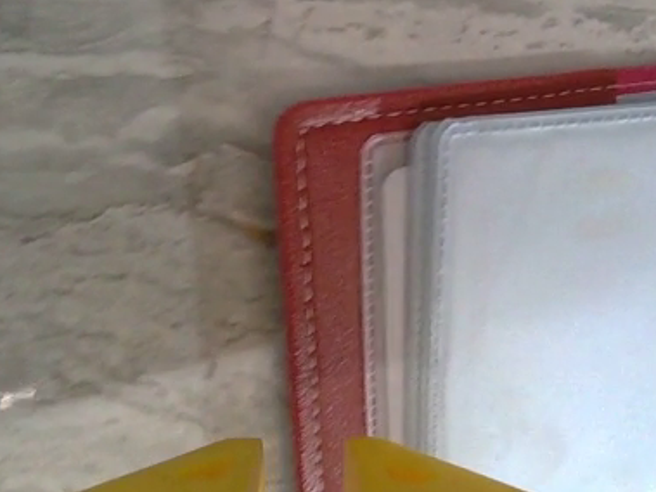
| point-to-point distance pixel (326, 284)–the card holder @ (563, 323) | 4.1 centimetres. |
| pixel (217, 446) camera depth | 8.6 centimetres. |
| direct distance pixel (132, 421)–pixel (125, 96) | 5.3 centimetres. |
